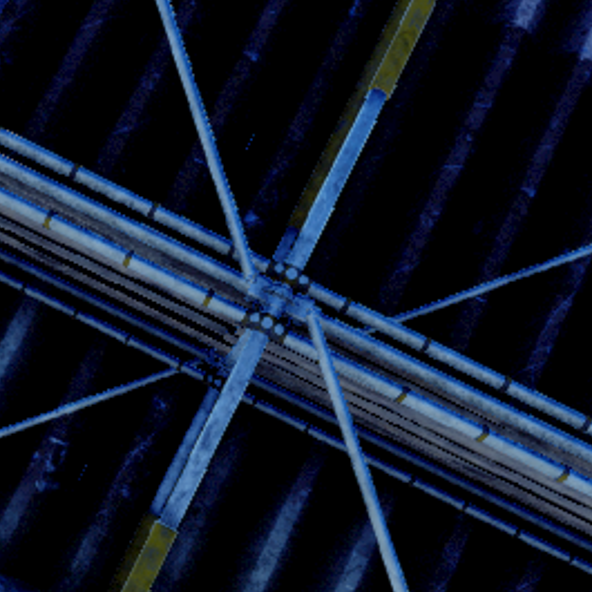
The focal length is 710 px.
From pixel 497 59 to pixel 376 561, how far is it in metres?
3.38

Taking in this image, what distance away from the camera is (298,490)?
14.2ft

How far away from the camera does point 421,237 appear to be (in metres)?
4.95

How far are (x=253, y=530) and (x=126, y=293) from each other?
166cm

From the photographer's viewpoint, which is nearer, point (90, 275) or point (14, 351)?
point (90, 275)

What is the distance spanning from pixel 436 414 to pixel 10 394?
2600 millimetres

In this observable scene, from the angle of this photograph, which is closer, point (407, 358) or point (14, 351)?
point (407, 358)

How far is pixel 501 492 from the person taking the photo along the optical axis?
4.75 m

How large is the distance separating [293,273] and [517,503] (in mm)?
2724

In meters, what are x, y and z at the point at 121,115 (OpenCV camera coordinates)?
(-1.14, -1.13, 4.73)

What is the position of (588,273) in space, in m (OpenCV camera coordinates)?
(1.82, -0.08, 5.20)

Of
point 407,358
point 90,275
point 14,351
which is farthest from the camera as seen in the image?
point 14,351

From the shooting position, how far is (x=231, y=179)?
16.2 feet

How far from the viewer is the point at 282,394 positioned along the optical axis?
4.33 meters

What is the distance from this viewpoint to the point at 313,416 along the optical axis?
4.53 meters

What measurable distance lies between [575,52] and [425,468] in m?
3.02

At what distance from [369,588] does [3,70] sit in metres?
4.06

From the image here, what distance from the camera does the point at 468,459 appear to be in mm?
4009

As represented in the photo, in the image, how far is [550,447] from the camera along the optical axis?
3.24 metres

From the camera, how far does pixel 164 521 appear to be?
255cm

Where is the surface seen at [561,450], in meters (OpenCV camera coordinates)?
(1.08, 0.68, 3.20)

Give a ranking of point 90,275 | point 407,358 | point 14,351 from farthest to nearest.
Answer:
1. point 14,351
2. point 90,275
3. point 407,358
